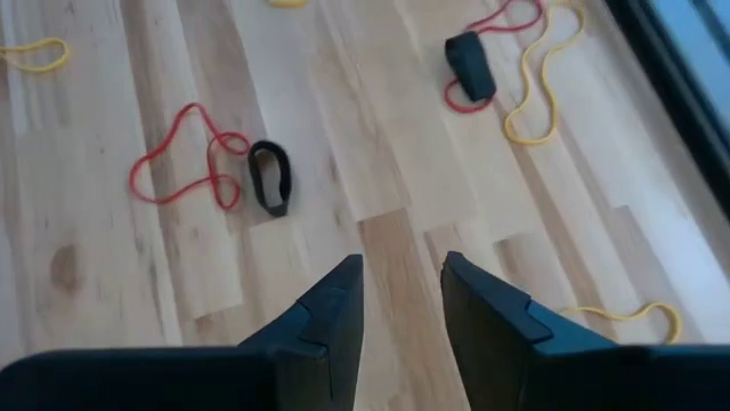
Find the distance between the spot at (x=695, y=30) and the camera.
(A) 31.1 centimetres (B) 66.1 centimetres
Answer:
A
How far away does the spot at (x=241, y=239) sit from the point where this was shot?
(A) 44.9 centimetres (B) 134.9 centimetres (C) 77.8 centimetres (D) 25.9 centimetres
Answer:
D
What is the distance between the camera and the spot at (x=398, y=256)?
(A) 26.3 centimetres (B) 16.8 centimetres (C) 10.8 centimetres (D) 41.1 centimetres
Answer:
A
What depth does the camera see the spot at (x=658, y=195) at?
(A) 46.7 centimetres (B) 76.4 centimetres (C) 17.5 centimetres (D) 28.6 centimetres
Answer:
D
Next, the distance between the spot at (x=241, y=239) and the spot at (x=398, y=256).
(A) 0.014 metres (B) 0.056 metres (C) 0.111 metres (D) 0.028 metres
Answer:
C
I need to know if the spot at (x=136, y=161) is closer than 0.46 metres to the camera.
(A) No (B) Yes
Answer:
B
